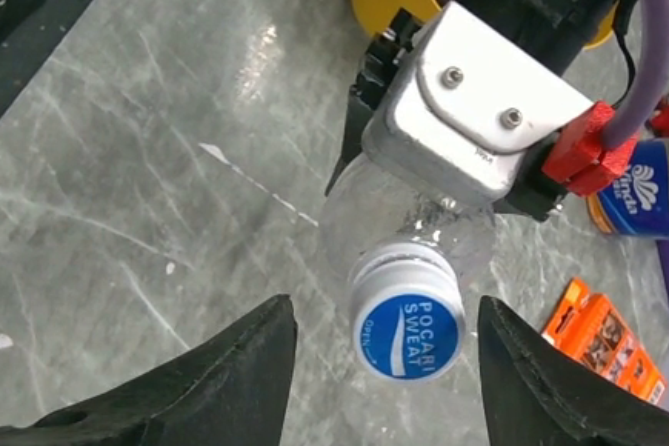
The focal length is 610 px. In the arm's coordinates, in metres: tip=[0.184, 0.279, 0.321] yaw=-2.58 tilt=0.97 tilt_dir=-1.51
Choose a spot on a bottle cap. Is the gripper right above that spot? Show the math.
Bottle cap: pixel (405, 300)
Spot straight below the gripper: (383, 311)
Gap right in the image ≈ 0.004 m
Gap up in the image ≈ 0.003 m
Image right, in the arm's axes = (cos(yaw), sin(yaw)) = (cos(-2.58), sin(-2.58)) = (-0.846, -0.533)
Image up, in the arm's axes = (-sin(yaw), cos(yaw)) = (0.533, -0.846)
Move = gap right · image right + gap up · image up = 0.004 · (-0.846, -0.533) + 0.003 · (0.533, -0.846) = (-0.002, -0.005) m
Target = tip + move = (0.184, 0.279) + (-0.002, -0.005) = (0.182, 0.274) m
Length of the move = √((-0.002)² + (-0.005)²) = 0.005 m
Lined up (within 0.02 m)? 0.005 < 0.02, so yes
